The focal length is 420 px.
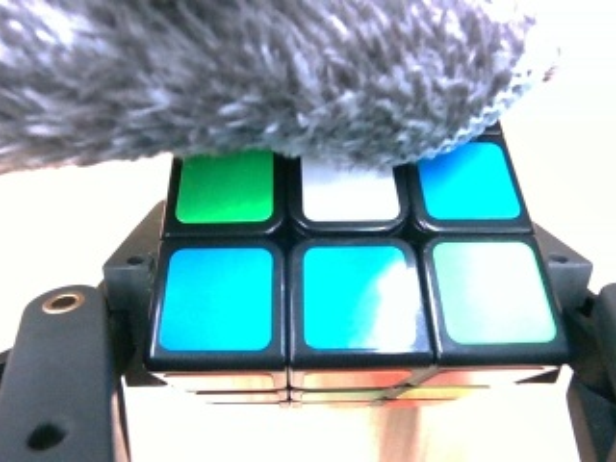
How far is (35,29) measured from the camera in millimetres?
50

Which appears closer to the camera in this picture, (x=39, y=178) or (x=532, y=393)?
(x=532, y=393)

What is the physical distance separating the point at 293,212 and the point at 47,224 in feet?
0.43

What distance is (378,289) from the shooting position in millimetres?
70

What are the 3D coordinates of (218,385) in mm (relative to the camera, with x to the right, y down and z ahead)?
(-16, 28, 74)

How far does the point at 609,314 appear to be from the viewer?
65 millimetres

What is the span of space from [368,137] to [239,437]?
0.326 feet

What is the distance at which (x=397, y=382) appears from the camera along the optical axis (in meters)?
0.07

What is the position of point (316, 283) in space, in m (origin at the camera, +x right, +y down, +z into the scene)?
(0.001, 0.009, 0.071)

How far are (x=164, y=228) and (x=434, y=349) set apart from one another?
0.05 meters

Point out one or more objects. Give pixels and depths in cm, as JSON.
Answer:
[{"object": "puzzle cube", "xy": [345, 280], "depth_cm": 7.1}]

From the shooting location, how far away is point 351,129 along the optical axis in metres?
0.07

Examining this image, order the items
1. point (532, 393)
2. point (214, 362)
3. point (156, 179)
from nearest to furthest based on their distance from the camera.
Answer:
point (214, 362) → point (532, 393) → point (156, 179)

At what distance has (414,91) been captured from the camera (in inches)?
2.82

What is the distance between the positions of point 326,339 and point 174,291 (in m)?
0.03

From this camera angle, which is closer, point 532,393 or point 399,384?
point 399,384

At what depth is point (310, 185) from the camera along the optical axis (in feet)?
0.26

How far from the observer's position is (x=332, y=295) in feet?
0.23
